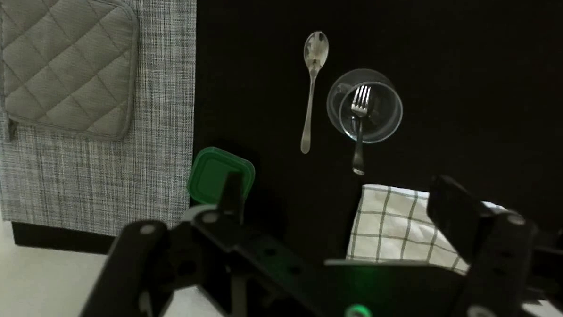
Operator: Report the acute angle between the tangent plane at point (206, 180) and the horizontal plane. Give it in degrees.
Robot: 3 deg
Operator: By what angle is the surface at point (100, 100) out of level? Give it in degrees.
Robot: 2 deg
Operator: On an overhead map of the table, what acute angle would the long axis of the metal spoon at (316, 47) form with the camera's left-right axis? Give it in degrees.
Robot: 81 deg
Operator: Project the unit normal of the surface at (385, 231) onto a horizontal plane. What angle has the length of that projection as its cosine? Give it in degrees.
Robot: 82 deg
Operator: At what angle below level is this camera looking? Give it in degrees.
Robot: 72 deg
